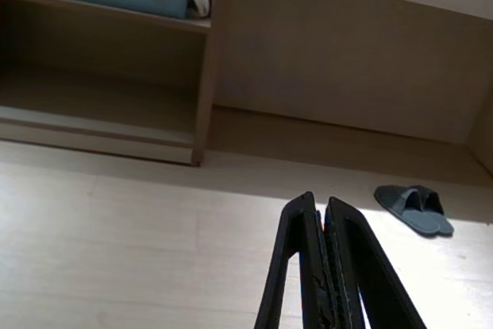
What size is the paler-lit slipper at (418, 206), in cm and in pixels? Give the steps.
Physical size ≈ 25.2 cm
Edge pixels: (390, 185), (453, 232)
Size in the image = √((453 - 390)² + (232 - 185)²) = 79 px
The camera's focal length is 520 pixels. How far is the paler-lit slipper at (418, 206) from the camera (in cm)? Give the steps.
Distance = focal length × physical size / size in the image = 520 × 25.2 / 79 = 165.9 cm
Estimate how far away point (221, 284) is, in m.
1.187
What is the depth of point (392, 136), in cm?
221.6
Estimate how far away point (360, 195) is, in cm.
169.2
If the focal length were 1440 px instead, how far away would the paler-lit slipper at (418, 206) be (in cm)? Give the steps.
Distance = focal length × physical size / size in the image = 1440 × 25.2 / 79 = 459.3 cm
